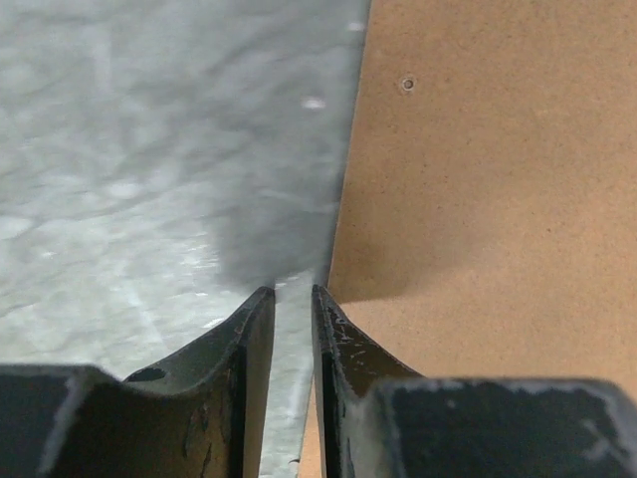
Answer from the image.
- Please estimate how far point (478, 323) lies from point (178, 138). Use millimeters. Tell me briefly.
- ~124 millimetres
- Which is at less depth: point (478, 323) or point (606, 41)? Answer in a sentence.
- Pretty sure it's point (606, 41).
- Find the depth of point (324, 98). Use millimeters. Answer in a sentence.
- The depth is 120 millimetres.
- Range to point (363, 59)? Use millimeters. Tell me briefly.
- Looks like 116 millimetres.
- Estimate the camera's range to point (569, 264). Use millimeters. Answer in a sentence.
- The depth is 153 millimetres.
